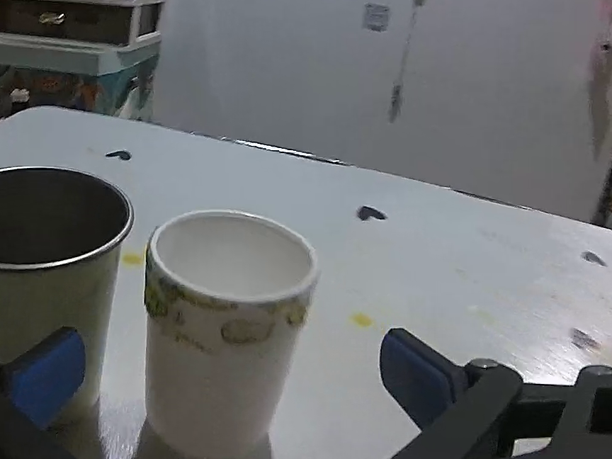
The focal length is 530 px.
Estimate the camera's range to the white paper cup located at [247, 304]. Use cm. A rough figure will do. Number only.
17
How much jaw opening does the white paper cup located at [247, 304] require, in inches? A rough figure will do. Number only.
2
